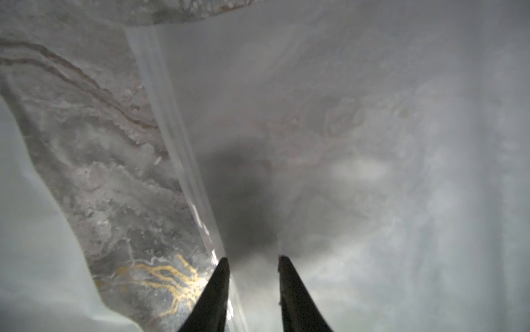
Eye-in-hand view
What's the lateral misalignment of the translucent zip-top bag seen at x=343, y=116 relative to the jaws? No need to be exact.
Right by 0.04 m

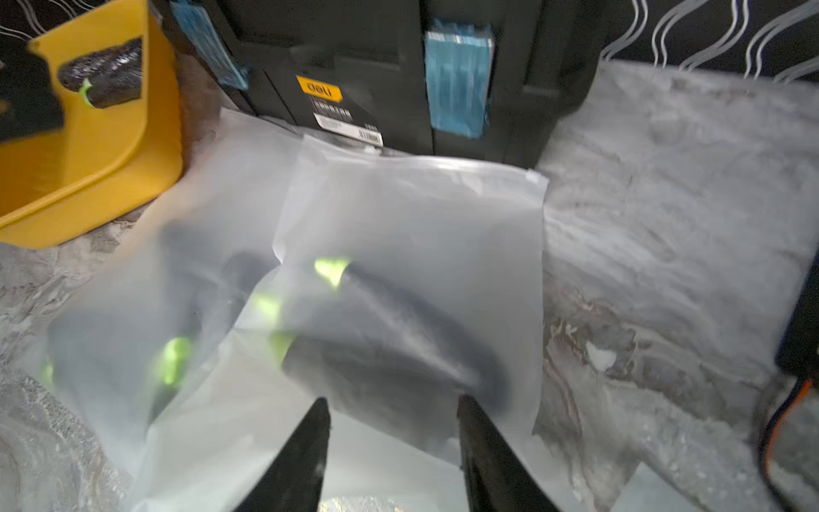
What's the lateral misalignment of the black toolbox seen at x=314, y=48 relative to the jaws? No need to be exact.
Left by 0.07 m

